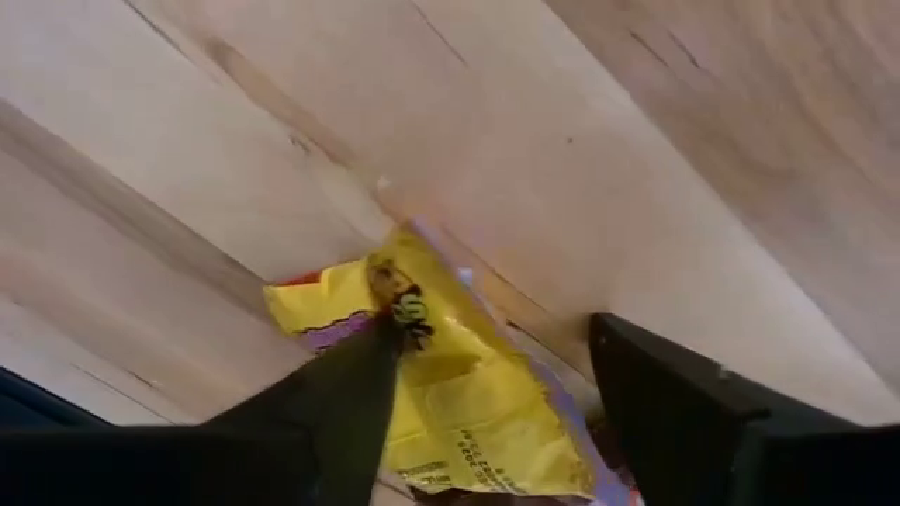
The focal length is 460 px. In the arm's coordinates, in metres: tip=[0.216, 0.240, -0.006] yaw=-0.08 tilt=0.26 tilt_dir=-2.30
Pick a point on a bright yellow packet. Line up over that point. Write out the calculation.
Bright yellow packet: pixel (450, 387)
Spot straight below the gripper: (502, 330)
Gap right in the picture ≈ -0.009 m
Gap up in the picture ≈ -0.001 m
Picture right, in the arm's axes = (cos(yaw), sin(yaw)) = (cos(-0.08), sin(-0.08)) = (0.997, -0.080)
Picture up, in the arm's axes = (-sin(yaw), cos(yaw)) = (0.080, 0.997)
Move = gap right · picture right + gap up · picture up = -0.009 · (0.997, -0.080) + (-0.001) · (0.080, 0.997) = (-0.009, 0.000) m
New position = tip + move = (0.216, 0.240) + (-0.009, 0.000) = (0.207, 0.240) m
Length of the move = √((-0.009)² + 0.000²) = 0.009 m
Lined up already (within 0.02 m)? 0.009 < 0.02, so yes
